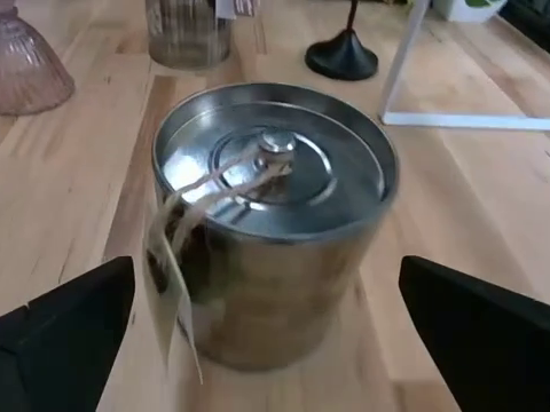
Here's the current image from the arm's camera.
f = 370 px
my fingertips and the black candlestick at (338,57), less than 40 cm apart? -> yes
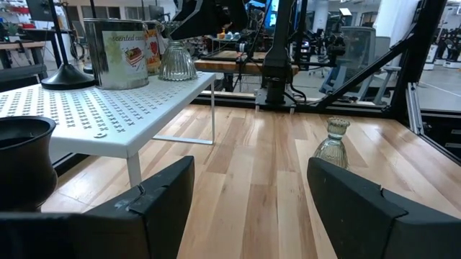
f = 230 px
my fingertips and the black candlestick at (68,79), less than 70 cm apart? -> yes
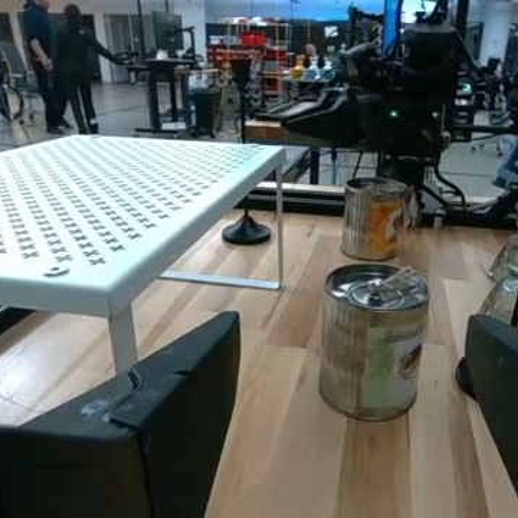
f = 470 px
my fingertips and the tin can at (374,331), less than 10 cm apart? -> no
